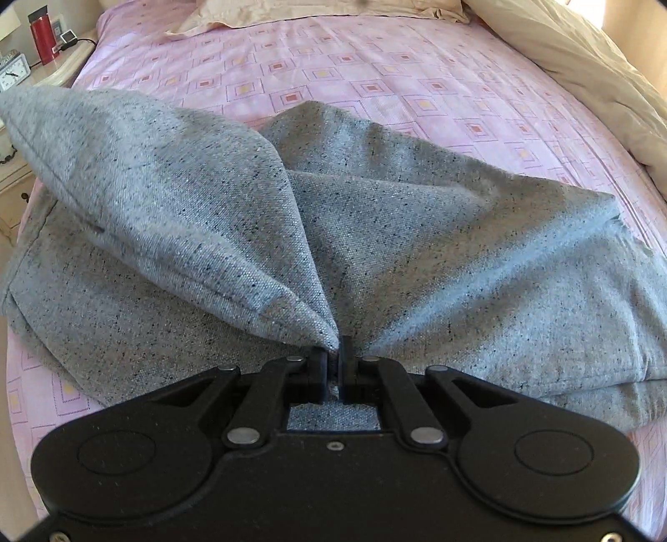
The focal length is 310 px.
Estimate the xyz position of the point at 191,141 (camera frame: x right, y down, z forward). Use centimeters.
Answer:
(-8.2, -7.6, 15.1)

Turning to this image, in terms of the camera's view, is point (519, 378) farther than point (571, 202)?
No

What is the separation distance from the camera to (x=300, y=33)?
1.167 ft

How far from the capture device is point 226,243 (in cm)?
13.4

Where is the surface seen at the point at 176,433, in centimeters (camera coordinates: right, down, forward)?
(-3.5, 3.4, 5.5)

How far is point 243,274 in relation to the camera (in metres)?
0.127

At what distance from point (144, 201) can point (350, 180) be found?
113mm

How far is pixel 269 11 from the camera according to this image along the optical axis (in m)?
0.401

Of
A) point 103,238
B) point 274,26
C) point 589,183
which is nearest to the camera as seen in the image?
point 103,238

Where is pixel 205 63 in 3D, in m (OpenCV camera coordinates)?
(-0.164, -0.264, 0.298)

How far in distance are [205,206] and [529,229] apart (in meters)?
0.179

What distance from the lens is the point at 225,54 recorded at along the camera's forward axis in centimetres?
31.1

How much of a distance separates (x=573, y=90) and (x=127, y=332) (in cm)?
76.5

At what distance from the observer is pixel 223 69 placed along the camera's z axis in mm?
289

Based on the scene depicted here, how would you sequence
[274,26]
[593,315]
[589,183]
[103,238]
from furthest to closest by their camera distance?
[274,26]
[589,183]
[593,315]
[103,238]

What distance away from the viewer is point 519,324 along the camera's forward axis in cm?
14.6

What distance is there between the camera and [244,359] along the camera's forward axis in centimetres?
14.1

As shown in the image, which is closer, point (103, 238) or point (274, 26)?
point (103, 238)

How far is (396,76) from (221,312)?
0.321m

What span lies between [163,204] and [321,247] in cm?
8.4

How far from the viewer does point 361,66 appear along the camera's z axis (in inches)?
12.02

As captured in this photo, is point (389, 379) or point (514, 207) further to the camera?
point (514, 207)

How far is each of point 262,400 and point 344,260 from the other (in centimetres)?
9.8
